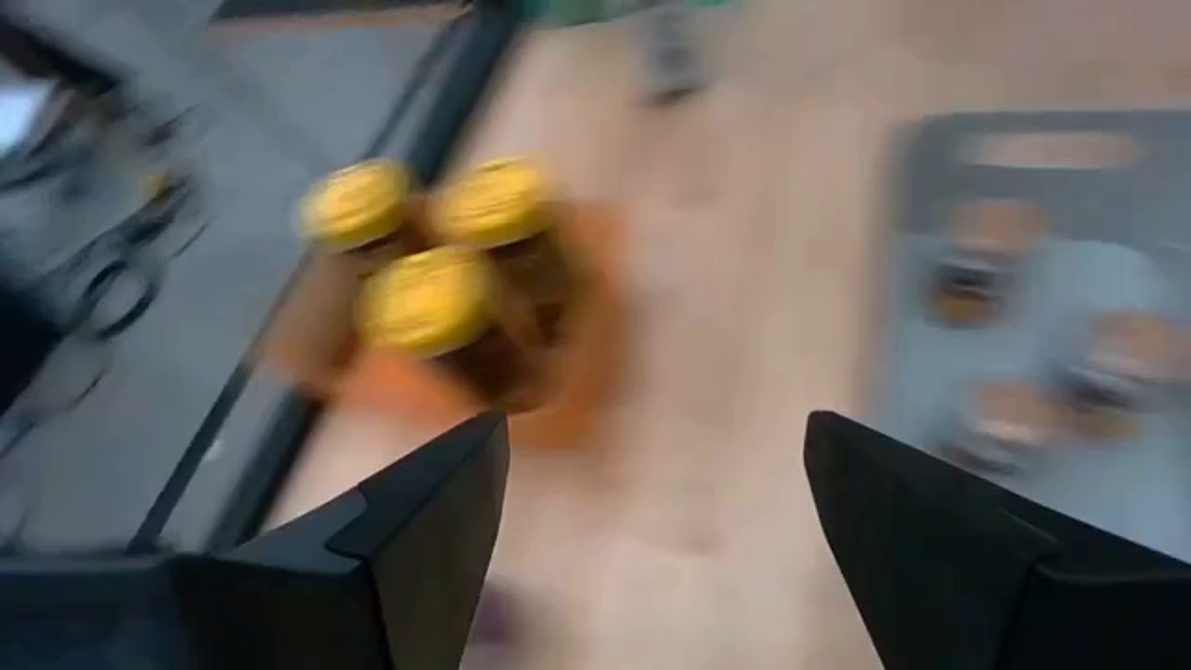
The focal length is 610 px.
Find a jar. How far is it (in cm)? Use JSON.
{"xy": [497, 214], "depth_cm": 26.3}
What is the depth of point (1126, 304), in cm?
27.9
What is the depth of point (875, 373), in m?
0.30
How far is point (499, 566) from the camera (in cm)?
30.1
